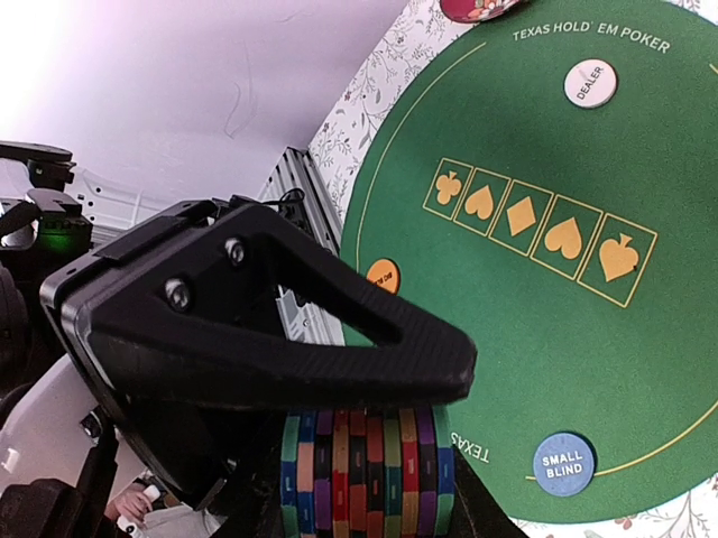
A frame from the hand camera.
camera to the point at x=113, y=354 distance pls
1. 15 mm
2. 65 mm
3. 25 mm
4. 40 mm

2

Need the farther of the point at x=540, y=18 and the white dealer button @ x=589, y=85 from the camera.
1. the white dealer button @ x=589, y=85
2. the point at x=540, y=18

2

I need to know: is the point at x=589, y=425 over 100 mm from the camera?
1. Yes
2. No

1

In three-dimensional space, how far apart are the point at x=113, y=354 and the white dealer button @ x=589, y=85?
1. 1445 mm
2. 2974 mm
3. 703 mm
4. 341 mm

4

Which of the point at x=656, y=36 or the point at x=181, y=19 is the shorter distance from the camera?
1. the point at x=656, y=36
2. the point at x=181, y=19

1

